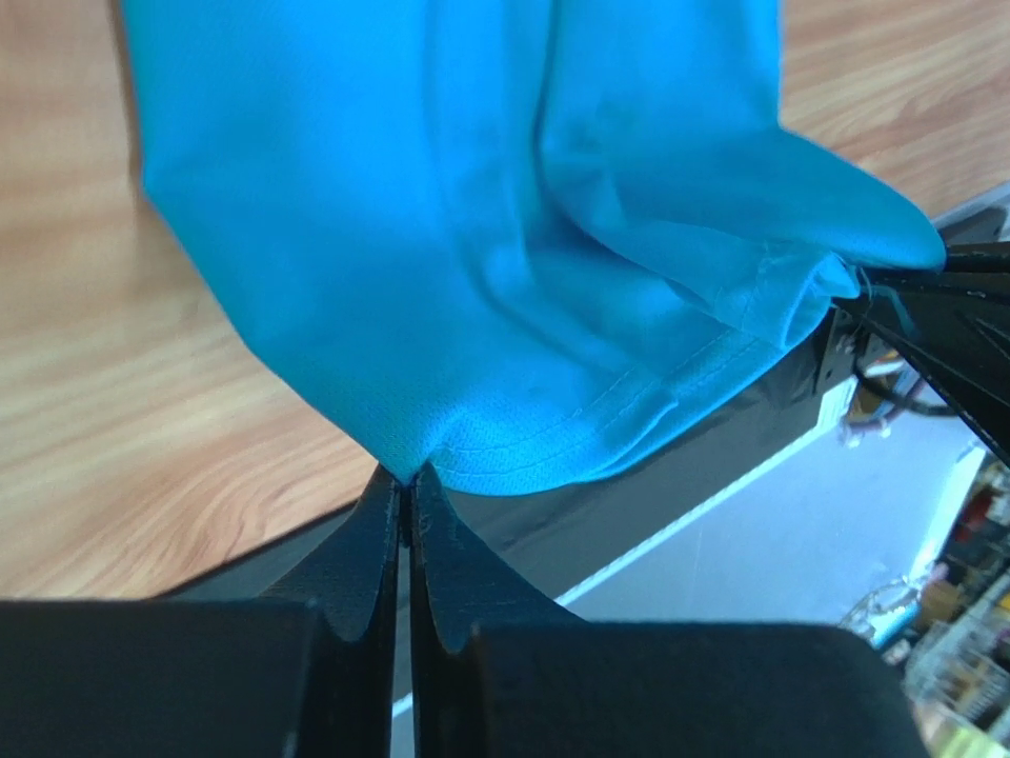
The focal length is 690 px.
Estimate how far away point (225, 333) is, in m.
0.194
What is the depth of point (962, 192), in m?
0.428
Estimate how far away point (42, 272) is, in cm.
16.1
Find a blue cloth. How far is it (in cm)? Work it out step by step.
Pixel: (513, 227)
Edges: (184, 247), (942, 247)
Span in pixels = 942 - 184 = 758 px
Real span ~ 21.4 cm
Depth = focal length * real span / span in pixels = 690 * 21.4 / 758 = 19.5 cm
